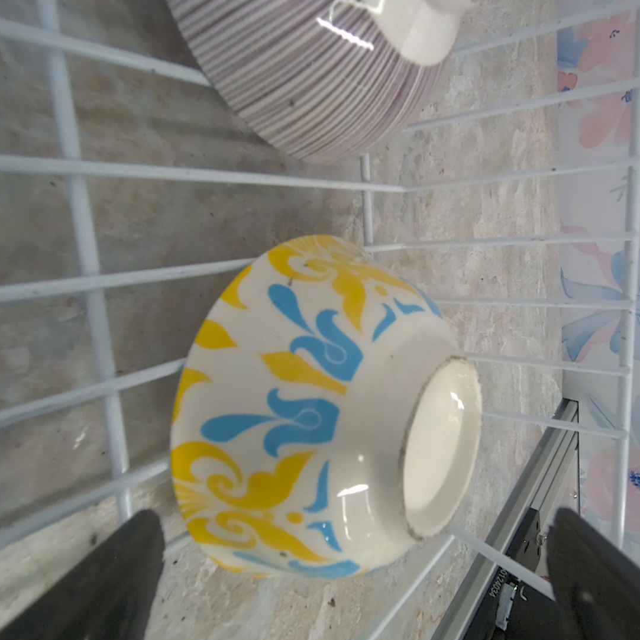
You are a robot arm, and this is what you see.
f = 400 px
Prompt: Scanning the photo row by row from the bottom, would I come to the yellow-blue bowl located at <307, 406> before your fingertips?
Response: No.

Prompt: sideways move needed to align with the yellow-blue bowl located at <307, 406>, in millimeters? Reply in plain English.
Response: The TCP must translate sideways to align with the yellow-blue bowl located at <307, 406>, by 12 mm to the left.

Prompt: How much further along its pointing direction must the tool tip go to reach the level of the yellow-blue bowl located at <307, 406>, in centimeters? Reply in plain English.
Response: The axial distance from the jaws to the yellow-blue bowl located at <307, 406> is 2.0 cm.

